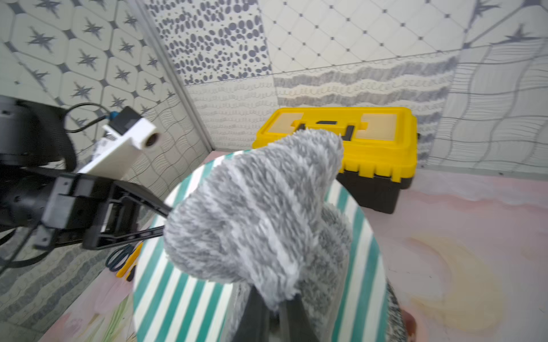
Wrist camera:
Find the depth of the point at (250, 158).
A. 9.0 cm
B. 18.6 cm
A

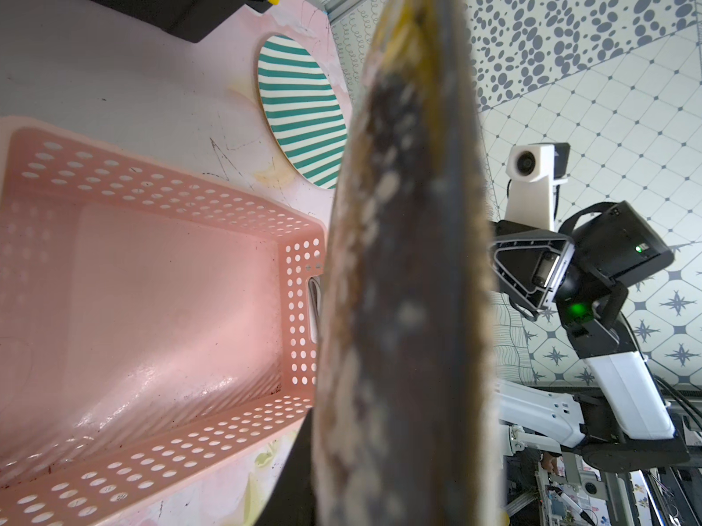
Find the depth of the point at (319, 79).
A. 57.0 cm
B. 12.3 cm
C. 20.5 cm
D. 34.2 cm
A

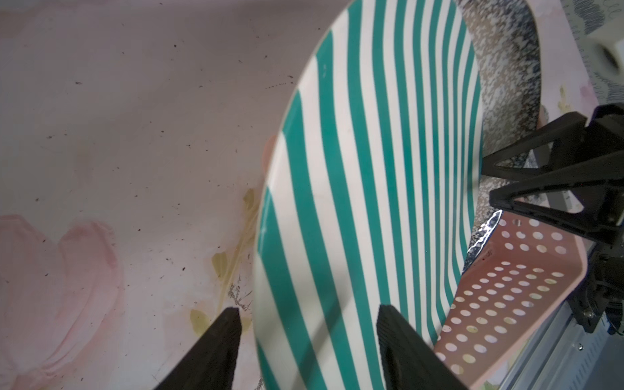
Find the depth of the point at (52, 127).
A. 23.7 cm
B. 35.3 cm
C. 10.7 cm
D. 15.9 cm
D

